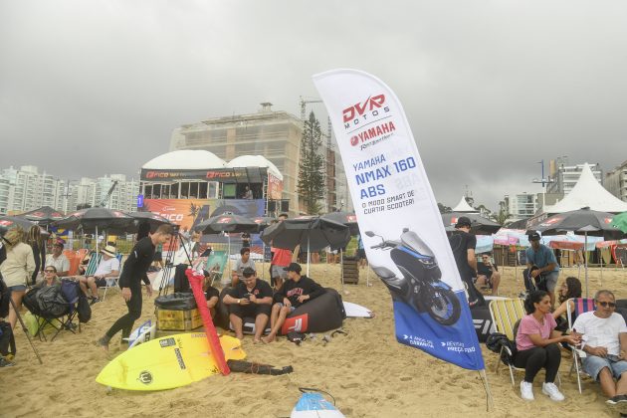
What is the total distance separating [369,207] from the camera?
3.83m

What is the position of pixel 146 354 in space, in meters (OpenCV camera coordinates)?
(-1.84, 1.61, 4.55)

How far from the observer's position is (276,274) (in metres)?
9.43

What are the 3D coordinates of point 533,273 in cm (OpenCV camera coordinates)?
(397, 116, 743)

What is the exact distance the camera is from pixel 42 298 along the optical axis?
6.07 metres

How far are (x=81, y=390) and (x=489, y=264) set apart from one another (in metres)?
9.80

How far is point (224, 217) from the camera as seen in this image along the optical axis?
12.5 meters

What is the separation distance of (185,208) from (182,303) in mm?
23715

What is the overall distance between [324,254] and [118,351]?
19946mm

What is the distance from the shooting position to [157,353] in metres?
4.59

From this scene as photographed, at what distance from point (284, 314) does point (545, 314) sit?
3498 millimetres

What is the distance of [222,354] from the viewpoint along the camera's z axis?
4672mm

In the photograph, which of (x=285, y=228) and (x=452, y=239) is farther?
(x=285, y=228)

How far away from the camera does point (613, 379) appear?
158 inches

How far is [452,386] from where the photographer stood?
4285mm

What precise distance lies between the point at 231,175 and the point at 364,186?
2527 centimetres

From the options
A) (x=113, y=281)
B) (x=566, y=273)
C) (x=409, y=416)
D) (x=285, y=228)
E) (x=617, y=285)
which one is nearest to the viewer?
(x=409, y=416)

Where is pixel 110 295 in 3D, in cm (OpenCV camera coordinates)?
(-497, 211, 1013)

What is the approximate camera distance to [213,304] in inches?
255

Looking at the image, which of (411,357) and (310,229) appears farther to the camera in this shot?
(310,229)

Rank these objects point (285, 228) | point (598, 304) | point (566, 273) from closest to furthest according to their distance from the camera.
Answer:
1. point (598, 304)
2. point (285, 228)
3. point (566, 273)

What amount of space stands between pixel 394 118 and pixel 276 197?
27.3 meters

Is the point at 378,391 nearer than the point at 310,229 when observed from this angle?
Yes
